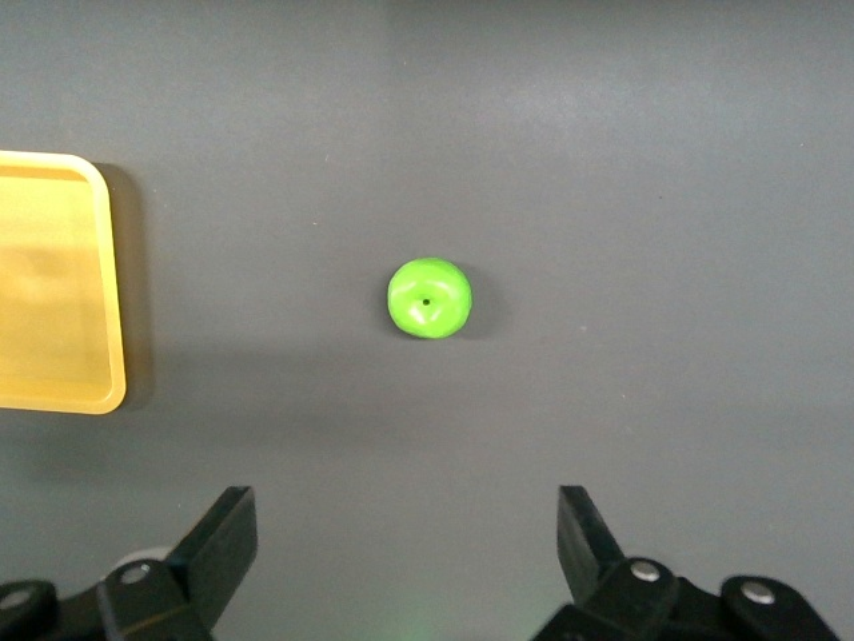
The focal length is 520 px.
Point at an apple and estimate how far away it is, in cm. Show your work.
Location: (429, 290)
Edge pixels: (387, 298), (471, 298)
Size in the image = 471 - 387 = 84 px
Real size ≈ 7.7 cm
Distance from the camera = focal length · real size / size in the image = 520 · 7.7 / 84 = 47.7 cm
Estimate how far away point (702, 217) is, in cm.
49.9
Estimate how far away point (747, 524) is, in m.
0.573
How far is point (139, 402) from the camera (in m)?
0.573
